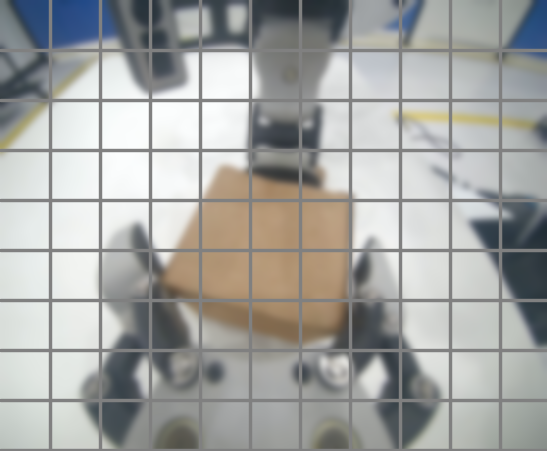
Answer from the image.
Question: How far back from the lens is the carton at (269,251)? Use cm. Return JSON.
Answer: {"estimate_cm": 10.3}

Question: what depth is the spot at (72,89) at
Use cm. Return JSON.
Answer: {"estimate_cm": 35.7}

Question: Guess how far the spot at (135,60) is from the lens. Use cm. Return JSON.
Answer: {"estimate_cm": 12.4}

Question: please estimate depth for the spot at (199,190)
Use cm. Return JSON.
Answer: {"estimate_cm": 22.6}

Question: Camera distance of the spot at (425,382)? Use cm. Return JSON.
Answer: {"estimate_cm": 6.1}

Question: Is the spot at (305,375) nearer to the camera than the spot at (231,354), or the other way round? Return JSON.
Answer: {"estimate": "spot at (305,375)"}

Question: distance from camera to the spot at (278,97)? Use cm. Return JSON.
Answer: {"estimate_cm": 12.5}

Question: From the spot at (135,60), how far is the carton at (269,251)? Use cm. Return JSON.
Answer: {"estimate_cm": 15.1}

